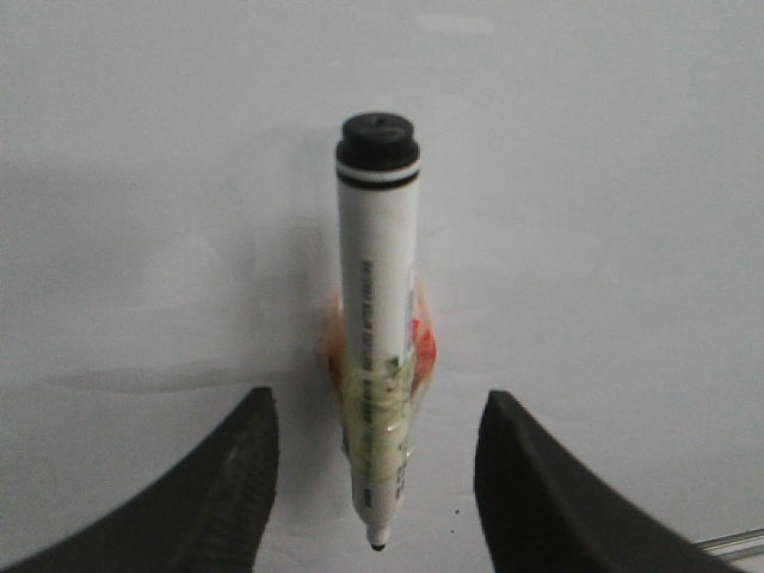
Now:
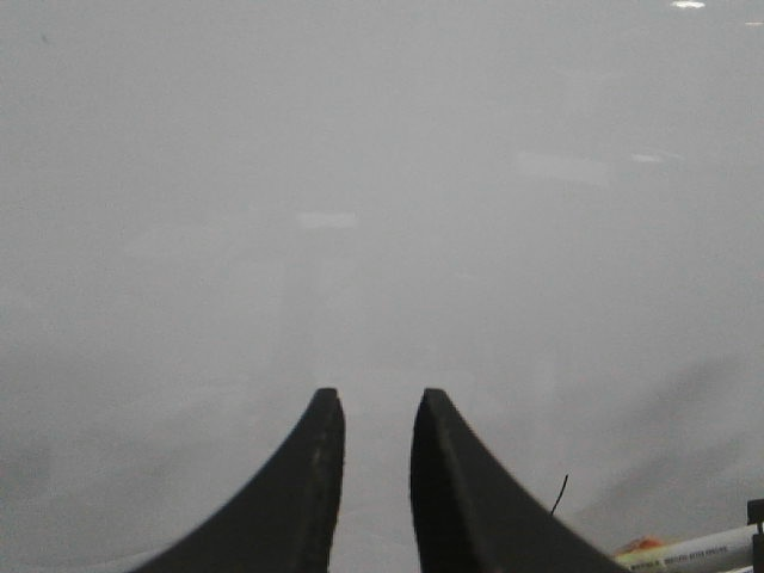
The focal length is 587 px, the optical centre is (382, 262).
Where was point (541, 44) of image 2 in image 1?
out of view
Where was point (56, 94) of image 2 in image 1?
out of view
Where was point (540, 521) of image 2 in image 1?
on the gripper
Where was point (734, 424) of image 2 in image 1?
out of view
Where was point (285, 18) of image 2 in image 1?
out of view
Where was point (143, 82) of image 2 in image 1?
out of view
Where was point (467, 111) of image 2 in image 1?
out of view
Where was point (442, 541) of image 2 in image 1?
on the gripper
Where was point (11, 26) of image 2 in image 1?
out of view
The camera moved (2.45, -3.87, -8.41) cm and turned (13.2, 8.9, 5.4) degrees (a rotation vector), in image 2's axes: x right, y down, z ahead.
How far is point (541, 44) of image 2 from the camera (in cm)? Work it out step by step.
In image 1: out of view, so can't triangulate
Depth ≈ 26.0 cm
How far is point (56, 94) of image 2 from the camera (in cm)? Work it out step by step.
In image 1: out of view, so can't triangulate
Depth ≈ 20.5 cm
